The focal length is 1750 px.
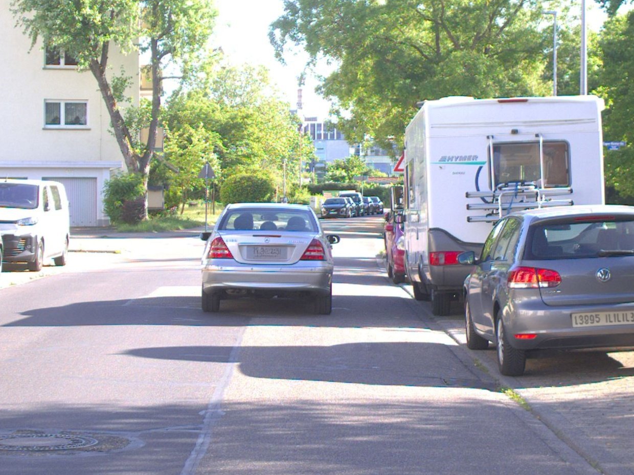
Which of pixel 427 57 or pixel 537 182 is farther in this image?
pixel 427 57

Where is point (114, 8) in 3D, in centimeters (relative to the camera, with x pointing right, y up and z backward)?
(-857, 962, -7388)

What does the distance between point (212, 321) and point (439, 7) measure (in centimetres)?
5550

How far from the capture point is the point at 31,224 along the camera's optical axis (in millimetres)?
34828

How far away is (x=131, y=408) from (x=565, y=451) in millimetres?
3307

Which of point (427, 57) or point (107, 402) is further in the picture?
point (427, 57)

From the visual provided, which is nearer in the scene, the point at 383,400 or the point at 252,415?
the point at 252,415

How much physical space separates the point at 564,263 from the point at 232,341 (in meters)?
4.47

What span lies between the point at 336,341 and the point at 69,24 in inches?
2248

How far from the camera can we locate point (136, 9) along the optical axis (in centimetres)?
7455

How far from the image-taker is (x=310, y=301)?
72.9 ft

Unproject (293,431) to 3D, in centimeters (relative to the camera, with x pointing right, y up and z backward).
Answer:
(-16, -129, -1175)

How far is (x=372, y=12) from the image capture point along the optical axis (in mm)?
67889

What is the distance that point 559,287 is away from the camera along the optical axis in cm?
1518

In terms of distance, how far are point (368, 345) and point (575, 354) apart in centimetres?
342

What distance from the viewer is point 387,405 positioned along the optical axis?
13.4m

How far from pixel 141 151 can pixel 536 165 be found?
5292 centimetres

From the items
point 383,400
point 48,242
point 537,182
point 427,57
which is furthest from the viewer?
point 427,57

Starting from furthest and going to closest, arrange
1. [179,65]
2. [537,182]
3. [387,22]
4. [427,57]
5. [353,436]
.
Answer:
[179,65]
[427,57]
[387,22]
[537,182]
[353,436]

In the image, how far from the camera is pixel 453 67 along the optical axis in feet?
229

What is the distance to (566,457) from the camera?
11.0 m

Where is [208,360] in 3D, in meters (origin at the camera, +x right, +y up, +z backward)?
(-1.00, -1.14, -16.20)

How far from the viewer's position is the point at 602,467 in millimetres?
10745
